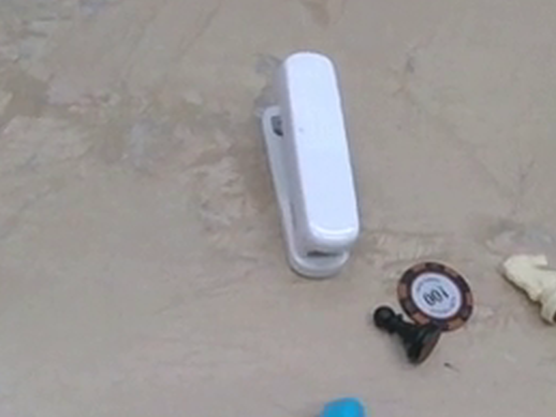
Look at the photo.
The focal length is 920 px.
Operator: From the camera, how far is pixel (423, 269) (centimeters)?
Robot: 47.7 centimetres, roughly.
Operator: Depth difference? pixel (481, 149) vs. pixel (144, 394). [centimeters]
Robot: Pixel (481, 149) sits 13.2 centimetres further back.
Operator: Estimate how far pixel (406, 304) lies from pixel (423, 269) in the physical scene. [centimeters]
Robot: It's about 2.5 centimetres.
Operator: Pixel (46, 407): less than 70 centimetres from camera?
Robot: yes
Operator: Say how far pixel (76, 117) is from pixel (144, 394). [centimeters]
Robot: My estimate is 16.2 centimetres.
